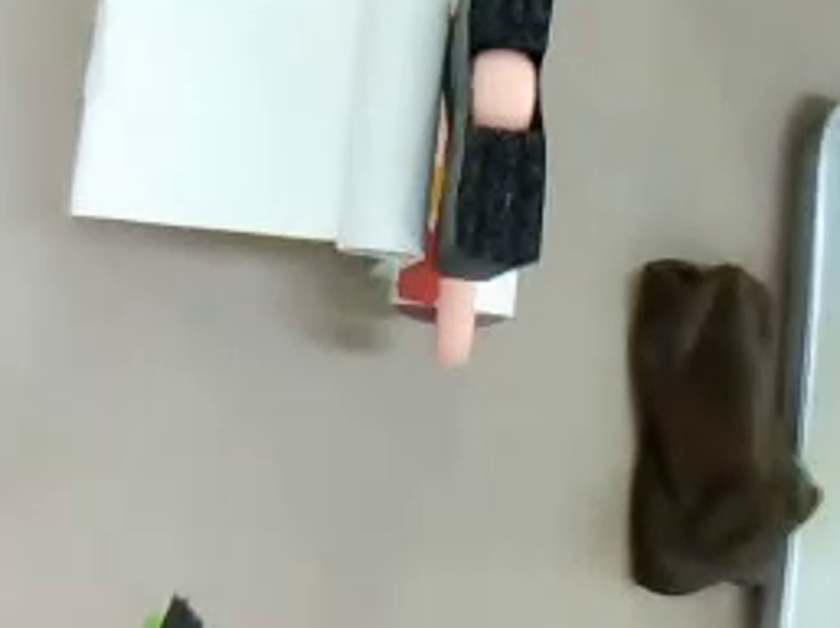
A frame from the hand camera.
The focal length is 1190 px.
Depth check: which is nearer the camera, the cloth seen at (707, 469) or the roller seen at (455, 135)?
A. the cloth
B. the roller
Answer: B
